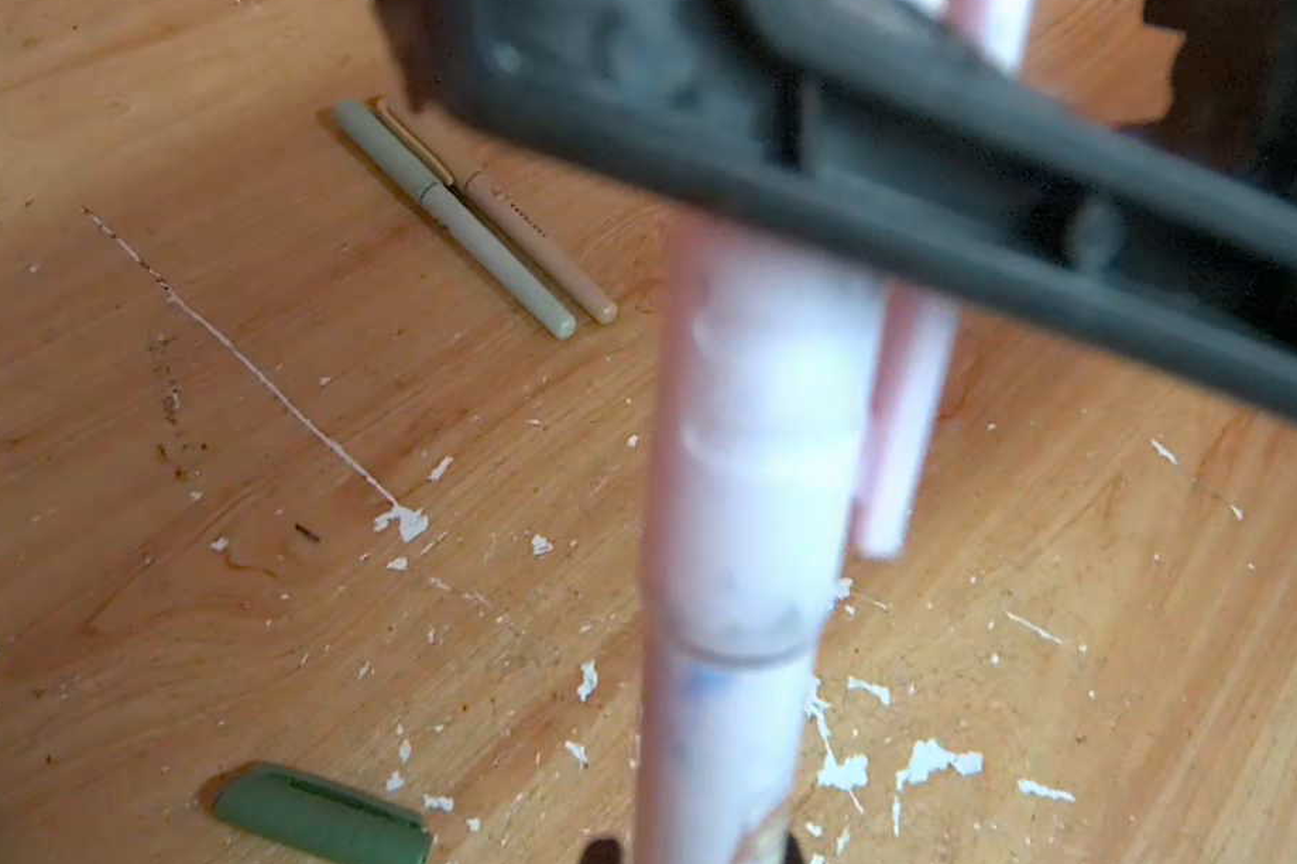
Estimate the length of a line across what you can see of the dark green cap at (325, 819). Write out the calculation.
Real size ≈ 6.2 cm
Endpoints: (214, 781), (430, 855)
Apparent size = √((430 − 214)² + (855 − 781)²) = 228 px
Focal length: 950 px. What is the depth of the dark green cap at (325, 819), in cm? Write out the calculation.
Depth = focal length × real size / apparent size = 950 × 6.2 / 228 = 25.8 cm
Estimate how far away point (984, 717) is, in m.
0.32
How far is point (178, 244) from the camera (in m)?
0.36
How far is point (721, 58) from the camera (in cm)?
4.1
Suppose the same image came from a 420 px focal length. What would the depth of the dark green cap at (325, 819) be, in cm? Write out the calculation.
Depth = focal length × real size / apparent size = 420 × 6.2 / 228 = 11.4 cm
